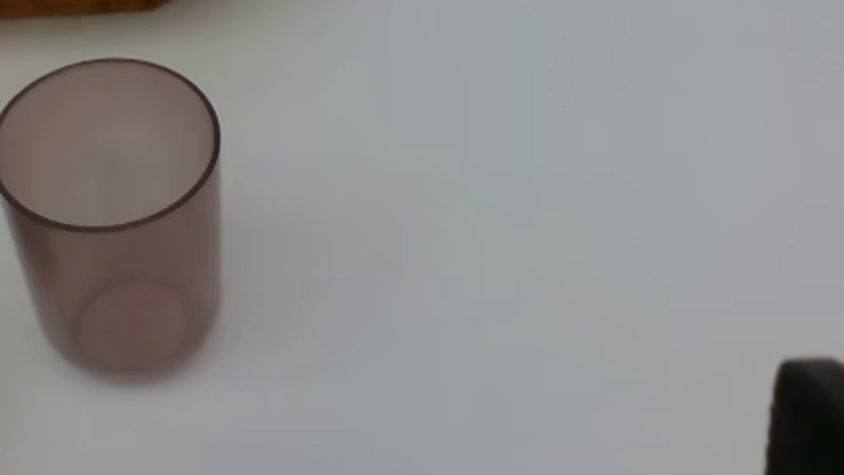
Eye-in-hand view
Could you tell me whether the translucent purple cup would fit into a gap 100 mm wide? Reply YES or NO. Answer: YES
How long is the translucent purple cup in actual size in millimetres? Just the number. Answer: 106
